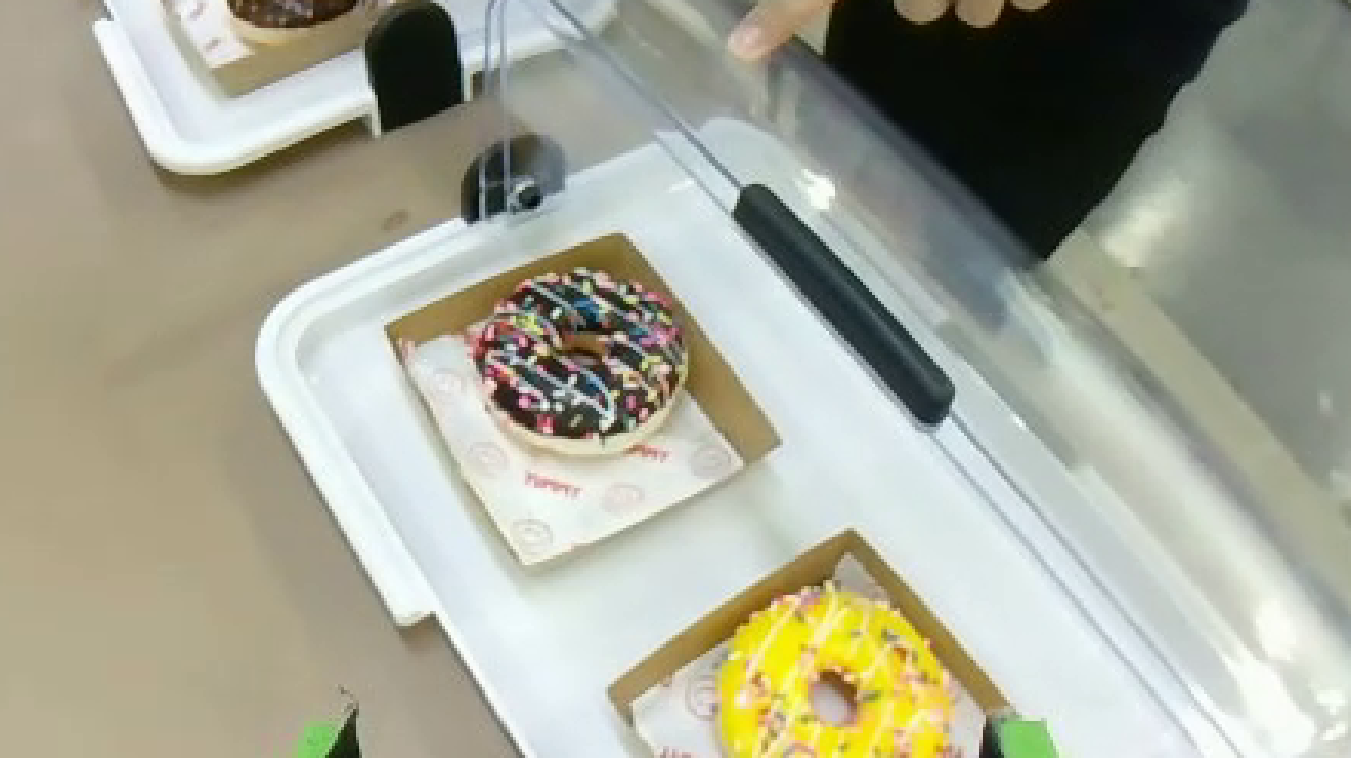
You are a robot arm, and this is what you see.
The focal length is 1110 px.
In the photo, the sprinkled donut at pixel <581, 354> appears, relative to the brown cardboard box at pixel <809, 569>, more to the left.
the on-screen vertical direction for getting the brown cardboard box at pixel <809, 569> to the sprinkled donut is up
